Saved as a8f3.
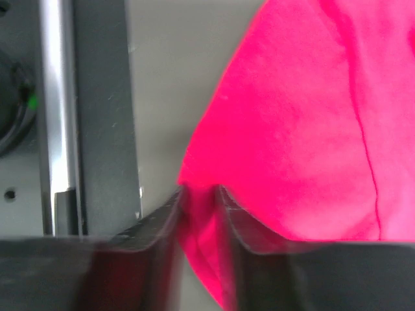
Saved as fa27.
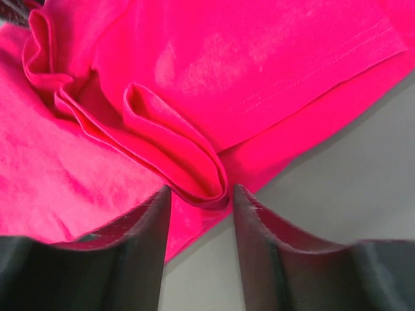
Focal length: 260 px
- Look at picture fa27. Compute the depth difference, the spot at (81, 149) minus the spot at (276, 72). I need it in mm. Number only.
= 29
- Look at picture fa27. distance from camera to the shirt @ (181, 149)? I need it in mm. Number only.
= 160
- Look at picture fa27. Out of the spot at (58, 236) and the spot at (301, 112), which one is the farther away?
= spot at (58, 236)
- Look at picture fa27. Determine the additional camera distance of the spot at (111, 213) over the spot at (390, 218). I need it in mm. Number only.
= 31
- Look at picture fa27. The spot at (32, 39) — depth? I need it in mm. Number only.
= 190
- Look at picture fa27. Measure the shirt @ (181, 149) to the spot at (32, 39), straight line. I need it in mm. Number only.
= 148
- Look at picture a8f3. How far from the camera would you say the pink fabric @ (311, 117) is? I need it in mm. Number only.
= 174
